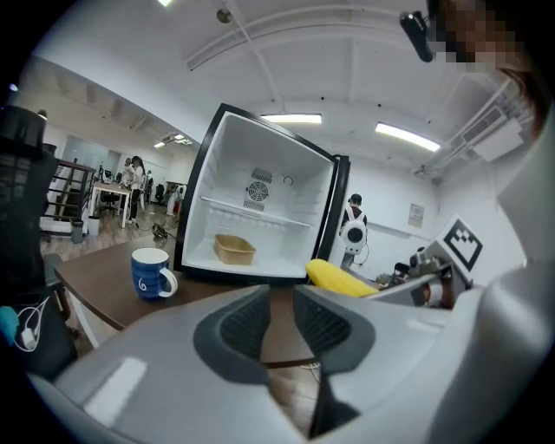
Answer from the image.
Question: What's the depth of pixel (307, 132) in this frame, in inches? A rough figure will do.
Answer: 119 inches

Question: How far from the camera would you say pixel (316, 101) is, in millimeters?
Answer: 2054 millimeters

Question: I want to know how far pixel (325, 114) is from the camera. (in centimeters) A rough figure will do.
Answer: 229 centimeters

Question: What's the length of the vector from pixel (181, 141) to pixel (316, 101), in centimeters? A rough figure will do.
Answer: 470 centimeters

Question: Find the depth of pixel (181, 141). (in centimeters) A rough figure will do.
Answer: 372 centimeters

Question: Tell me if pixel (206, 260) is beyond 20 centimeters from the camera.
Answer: Yes

